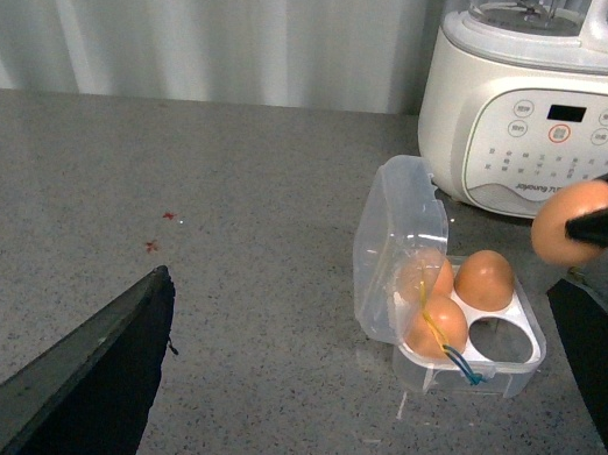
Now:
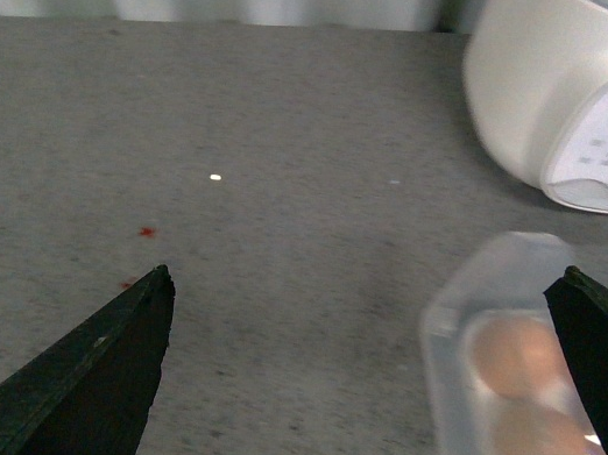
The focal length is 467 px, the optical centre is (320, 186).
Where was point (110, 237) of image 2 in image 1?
[141, 217]
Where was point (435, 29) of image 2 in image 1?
[404, 113]
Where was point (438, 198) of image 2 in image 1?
hidden
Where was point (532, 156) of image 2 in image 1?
[454, 169]
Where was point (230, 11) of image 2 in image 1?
[249, 94]
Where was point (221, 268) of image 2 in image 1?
[220, 238]
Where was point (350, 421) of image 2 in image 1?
[301, 329]
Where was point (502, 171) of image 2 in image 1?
[445, 196]
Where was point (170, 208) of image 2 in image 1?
[188, 204]
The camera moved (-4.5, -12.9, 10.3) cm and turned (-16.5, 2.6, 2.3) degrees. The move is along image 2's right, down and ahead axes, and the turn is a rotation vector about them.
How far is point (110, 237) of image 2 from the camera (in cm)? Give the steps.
In image 1: (141, 217)
Lens distortion: small
Corrected for the turn = (141, 217) rotated by (16.5, -2.6, -2.3) degrees = (111, 88)
Shift in y = 88 − 237 = -149 px
Pixels from centre = 88 − 186 = -98 px
Depth = (focal length × move down − pixels from centre × move ahead) / shift = (467 × (-12.9) − (-98) × 10.3) / (-149) = (-6024.3 − (-1009.4)) / (-149) = -5014.9 / (-149) = 33.7 cm
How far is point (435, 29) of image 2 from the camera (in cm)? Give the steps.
In image 1: (404, 113)
Lens distortion: small
Corrected for the turn = (404, 113) rotated by (16.5, -2.6, -2.3) degrees = (383, -38)
Shift in y = -38 − 29 = -67 px
Pixels from centre = -38 − 186 = -224 px
Depth = (focal length × move down − pixels from centre × move ahead) / shift = (467 × (-12.9) − (-224) × 10.3) / (-67) = (-6024.3 − (-2307.2)) / (-67) = -3717.1 / (-67) = 55.5 cm
